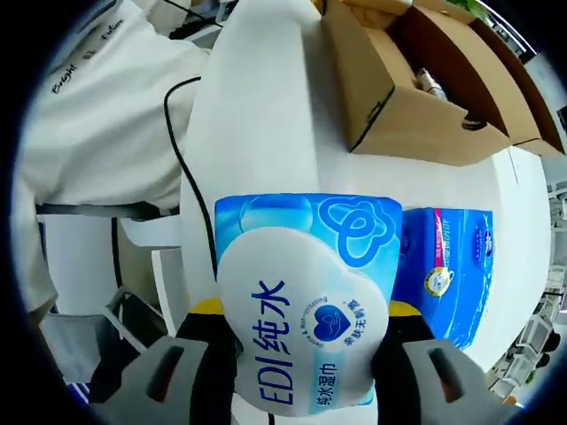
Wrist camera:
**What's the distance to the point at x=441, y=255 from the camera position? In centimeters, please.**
8.7 cm.

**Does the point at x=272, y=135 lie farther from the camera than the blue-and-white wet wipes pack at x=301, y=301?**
Yes.

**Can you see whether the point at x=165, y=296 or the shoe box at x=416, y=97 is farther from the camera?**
The point at x=165, y=296.

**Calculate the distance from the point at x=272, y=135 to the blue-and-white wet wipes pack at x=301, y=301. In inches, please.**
5.6 in.

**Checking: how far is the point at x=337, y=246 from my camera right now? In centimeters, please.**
7.0 cm.

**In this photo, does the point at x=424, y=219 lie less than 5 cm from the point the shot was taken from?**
No.

